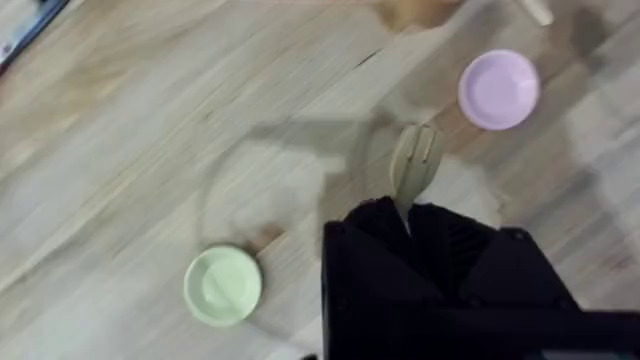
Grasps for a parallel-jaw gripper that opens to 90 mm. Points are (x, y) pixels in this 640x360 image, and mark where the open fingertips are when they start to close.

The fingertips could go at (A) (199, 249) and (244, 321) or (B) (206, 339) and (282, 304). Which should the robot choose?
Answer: A

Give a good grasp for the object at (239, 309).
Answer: [[193, 255], [257, 312]]

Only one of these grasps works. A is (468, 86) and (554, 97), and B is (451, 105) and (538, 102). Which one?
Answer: B

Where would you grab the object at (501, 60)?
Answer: [[476, 52], [513, 130]]

